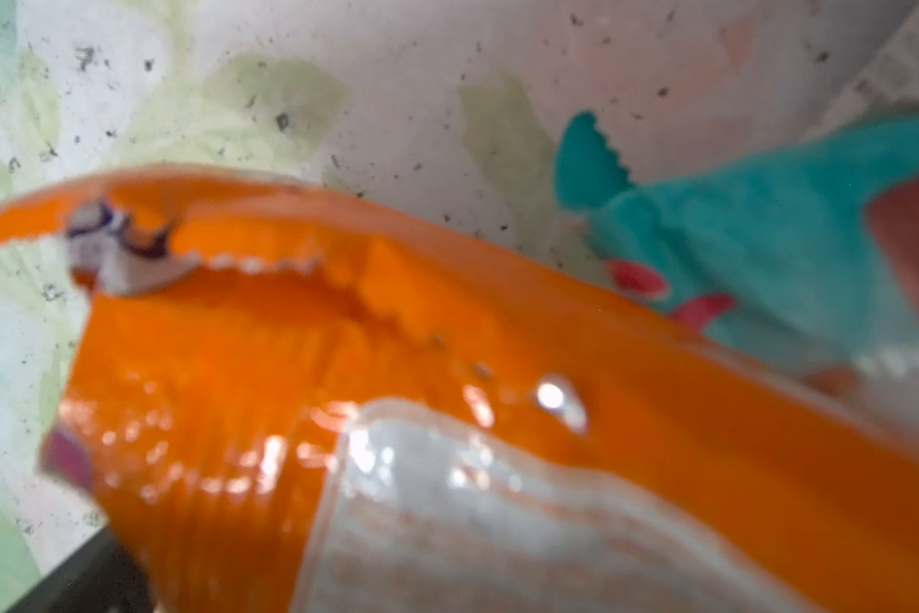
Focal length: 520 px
side offset from the jaws to the teal packet located at (x=730, y=223) = right 30mm
Camera frame vertical offset sign from the gripper axis for the teal packet located at (x=730, y=223) = up
